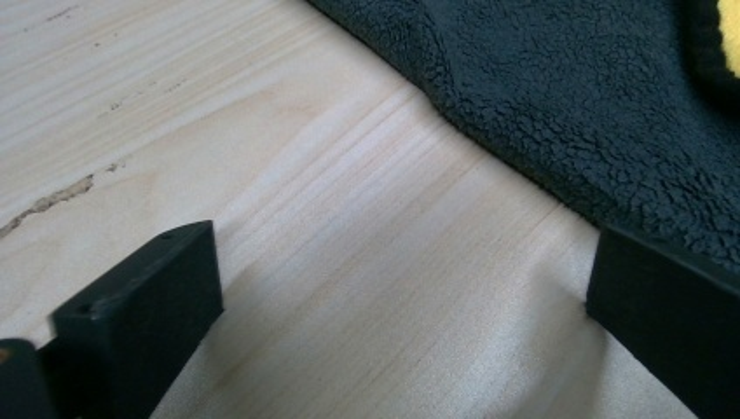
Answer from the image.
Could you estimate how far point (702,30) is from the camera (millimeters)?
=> Its depth is about 128 mm.
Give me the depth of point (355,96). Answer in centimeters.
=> Maybe 12.8 cm.
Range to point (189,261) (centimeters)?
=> Maybe 7.2 cm.
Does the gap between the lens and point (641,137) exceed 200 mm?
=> Nope.
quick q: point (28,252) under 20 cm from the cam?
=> Yep.
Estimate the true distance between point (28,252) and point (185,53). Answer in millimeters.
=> Roughly 82 mm.
